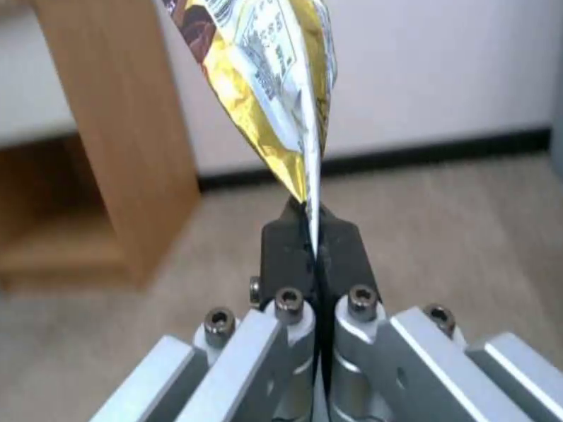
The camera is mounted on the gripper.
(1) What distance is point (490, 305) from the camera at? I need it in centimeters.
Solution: 49.6 centimeters.
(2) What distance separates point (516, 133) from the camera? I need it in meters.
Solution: 0.733 meters.
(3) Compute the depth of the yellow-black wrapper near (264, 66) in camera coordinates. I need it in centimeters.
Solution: 13.5 centimeters.
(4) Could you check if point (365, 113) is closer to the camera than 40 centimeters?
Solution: No.
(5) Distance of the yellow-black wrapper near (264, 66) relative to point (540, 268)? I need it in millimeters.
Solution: 566 millimeters.
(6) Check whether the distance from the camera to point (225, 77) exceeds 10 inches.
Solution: No.
